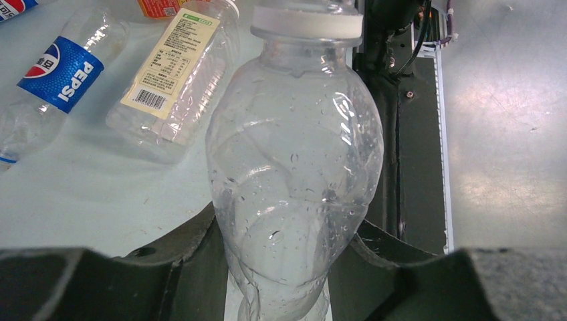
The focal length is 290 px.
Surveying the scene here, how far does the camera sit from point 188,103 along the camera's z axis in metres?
0.314

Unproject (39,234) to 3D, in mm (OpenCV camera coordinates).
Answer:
(-281, 84, 325)

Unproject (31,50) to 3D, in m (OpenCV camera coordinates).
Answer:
(-0.352, -0.153, 0.395)

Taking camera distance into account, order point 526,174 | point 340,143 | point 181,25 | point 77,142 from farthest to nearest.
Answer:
point 526,174 > point 77,142 > point 181,25 > point 340,143

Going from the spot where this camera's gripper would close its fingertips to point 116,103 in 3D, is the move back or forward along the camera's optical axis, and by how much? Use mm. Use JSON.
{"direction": "forward", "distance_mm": 146}

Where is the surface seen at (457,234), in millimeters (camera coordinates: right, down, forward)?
(213, 91, 354)

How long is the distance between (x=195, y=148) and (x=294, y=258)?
312mm

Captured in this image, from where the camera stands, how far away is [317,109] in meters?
0.080

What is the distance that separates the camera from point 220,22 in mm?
337

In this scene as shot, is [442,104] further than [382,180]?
Yes

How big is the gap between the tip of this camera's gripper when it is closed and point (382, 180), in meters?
0.253

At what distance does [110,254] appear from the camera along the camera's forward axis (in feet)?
1.062

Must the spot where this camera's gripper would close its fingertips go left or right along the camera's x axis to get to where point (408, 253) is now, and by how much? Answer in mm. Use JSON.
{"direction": "right", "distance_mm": 32}

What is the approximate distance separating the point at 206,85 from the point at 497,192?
398 millimetres

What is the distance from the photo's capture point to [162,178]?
0.355 metres

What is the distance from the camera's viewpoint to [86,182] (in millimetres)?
346

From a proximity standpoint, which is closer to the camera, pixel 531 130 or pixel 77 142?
pixel 77 142

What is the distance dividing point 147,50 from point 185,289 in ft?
1.402

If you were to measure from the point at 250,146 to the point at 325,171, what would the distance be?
0.022 metres

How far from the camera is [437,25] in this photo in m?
0.451

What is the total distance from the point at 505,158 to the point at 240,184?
44.1cm

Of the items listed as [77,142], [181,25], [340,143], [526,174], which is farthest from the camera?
[526,174]

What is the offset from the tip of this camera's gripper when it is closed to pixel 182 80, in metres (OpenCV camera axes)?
(-0.107, -0.103, 0.155)

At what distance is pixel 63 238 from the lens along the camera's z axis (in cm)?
32.6

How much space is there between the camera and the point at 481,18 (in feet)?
1.535

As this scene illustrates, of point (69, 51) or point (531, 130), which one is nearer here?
point (69, 51)

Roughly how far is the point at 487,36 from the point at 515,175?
0.232 m
